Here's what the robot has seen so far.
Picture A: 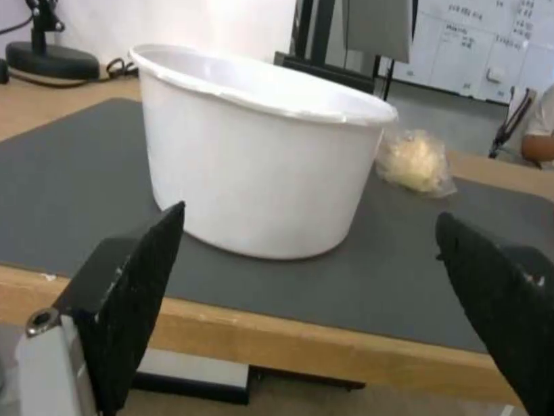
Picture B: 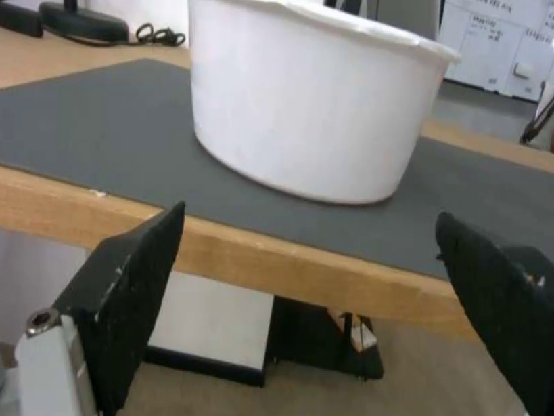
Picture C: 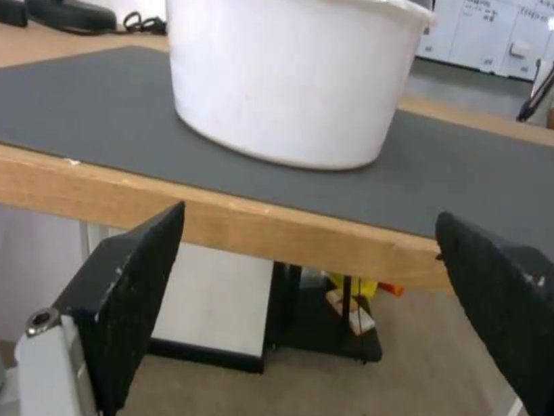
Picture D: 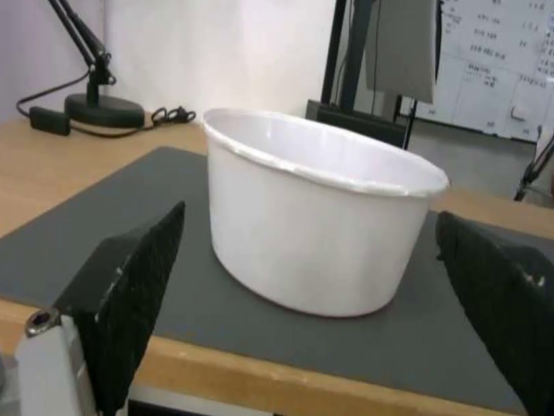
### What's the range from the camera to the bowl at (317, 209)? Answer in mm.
231mm.

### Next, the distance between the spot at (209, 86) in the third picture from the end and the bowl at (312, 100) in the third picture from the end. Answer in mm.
77mm.

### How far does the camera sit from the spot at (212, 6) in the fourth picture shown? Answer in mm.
785mm.

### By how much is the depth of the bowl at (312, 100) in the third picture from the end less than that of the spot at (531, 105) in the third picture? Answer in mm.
1781mm.

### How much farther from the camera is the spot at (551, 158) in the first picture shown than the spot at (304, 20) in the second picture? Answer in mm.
1529mm.

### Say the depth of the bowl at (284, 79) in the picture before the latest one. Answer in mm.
217mm.

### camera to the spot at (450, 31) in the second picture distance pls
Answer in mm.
2682mm.

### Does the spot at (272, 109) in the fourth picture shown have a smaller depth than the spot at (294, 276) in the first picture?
No.

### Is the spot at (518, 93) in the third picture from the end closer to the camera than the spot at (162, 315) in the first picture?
No.

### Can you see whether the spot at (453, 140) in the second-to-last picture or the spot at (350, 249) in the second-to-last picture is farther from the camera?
The spot at (453, 140) in the second-to-last picture.

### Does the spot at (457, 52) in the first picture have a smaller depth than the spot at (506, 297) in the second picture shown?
No.

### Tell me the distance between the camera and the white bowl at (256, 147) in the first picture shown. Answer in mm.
218mm.

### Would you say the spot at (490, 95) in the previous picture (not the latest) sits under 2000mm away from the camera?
No.

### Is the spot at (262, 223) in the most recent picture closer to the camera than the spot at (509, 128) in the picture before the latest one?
Yes.

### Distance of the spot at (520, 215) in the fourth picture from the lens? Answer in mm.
711mm.

